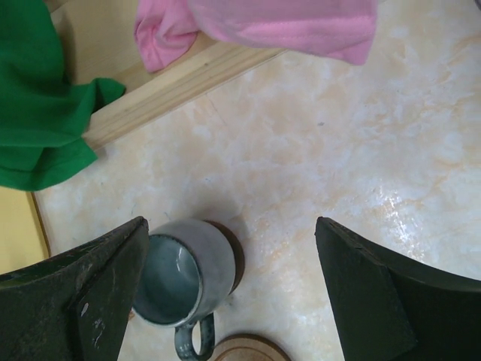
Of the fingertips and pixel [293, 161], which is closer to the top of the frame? pixel [293, 161]
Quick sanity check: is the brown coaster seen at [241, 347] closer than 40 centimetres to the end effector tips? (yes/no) yes
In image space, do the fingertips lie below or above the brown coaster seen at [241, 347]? above
